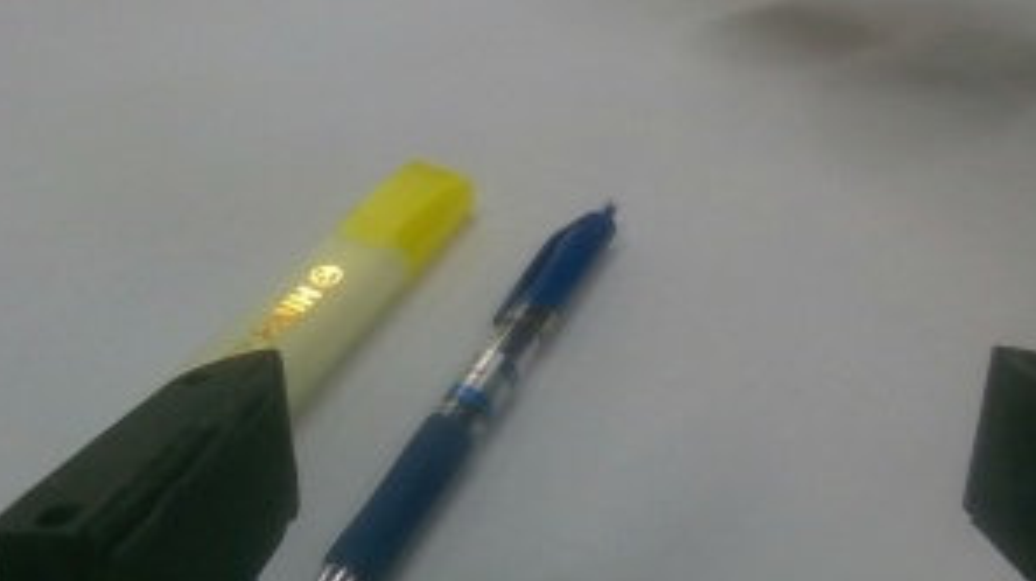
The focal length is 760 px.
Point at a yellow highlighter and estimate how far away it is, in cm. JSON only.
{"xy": [316, 313], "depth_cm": 17.8}
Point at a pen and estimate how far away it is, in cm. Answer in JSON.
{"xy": [362, 554], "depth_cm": 14.2}
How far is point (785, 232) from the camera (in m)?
0.236
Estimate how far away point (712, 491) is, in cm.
16.7
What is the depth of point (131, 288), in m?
0.198
